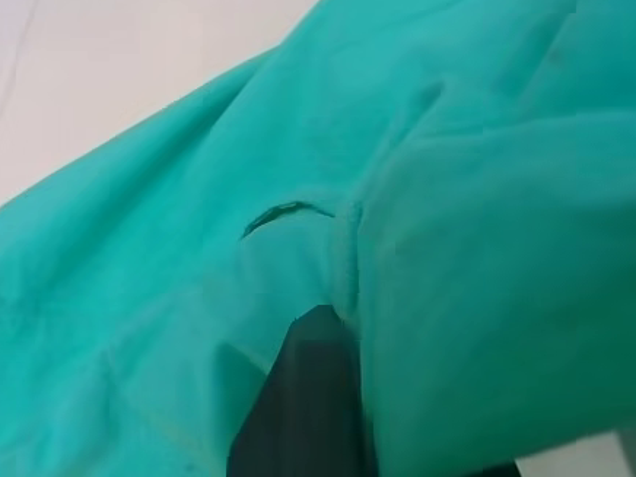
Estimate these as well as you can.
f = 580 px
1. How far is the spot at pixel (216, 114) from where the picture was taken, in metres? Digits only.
0.18
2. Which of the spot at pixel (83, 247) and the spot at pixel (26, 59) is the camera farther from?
spot at pixel (26, 59)
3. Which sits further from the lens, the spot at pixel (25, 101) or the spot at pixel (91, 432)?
spot at pixel (25, 101)
